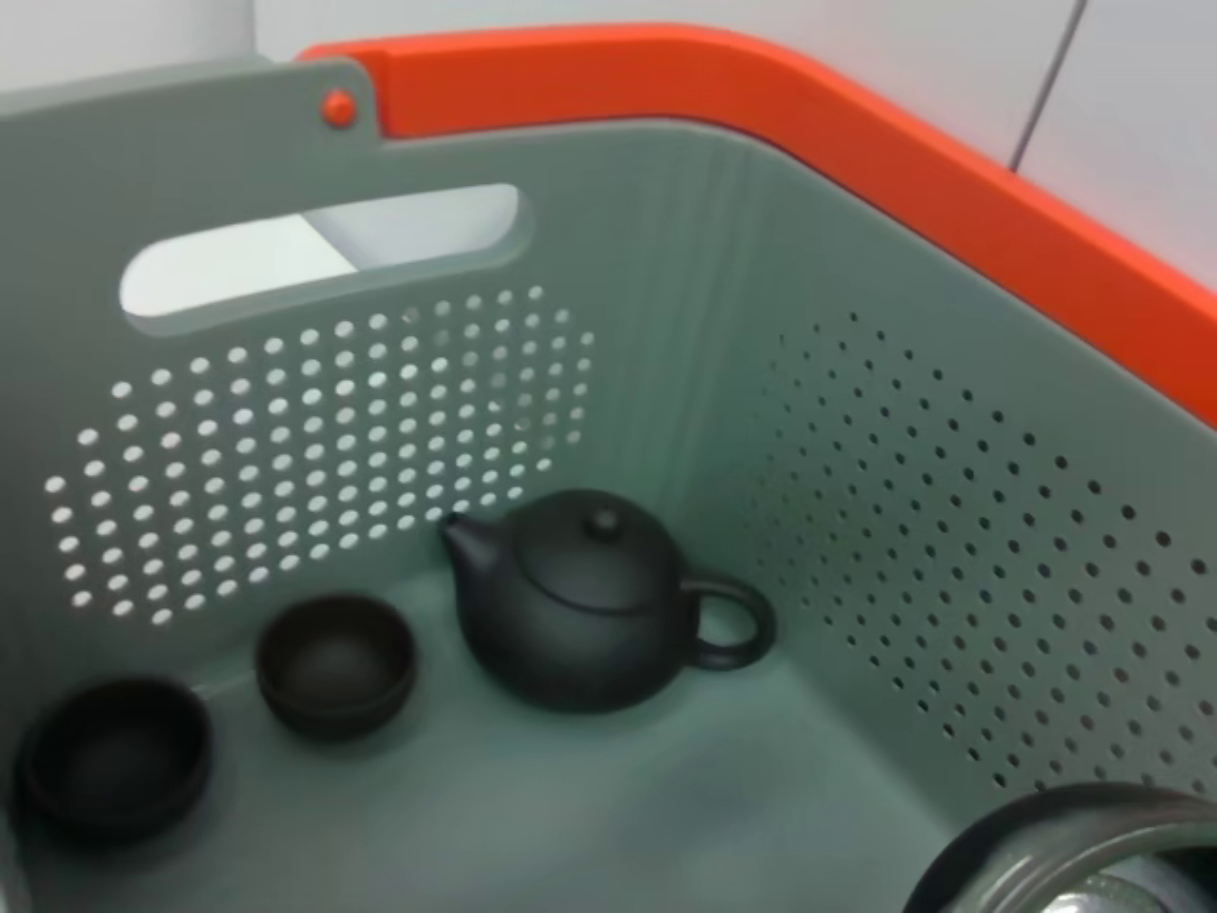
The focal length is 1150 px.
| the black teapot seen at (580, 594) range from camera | 36 centimeters |
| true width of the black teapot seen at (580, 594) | 9 centimeters |
